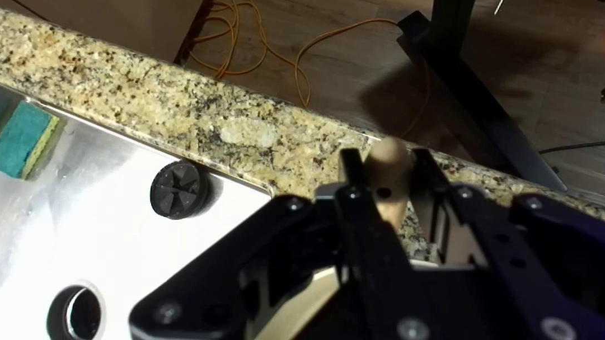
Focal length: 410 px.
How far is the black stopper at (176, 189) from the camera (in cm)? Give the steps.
Physical span ≈ 8.4 cm
Endpoints: (150, 189), (208, 189)
Span in pixels = 208 − 150 = 58 px
Distance from the camera = focal length × physical span ÷ span in pixels = 410 × 8.4 ÷ 58 = 59.4 cm
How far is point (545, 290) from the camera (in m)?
0.078
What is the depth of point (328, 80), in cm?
136.5
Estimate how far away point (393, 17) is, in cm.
137.2
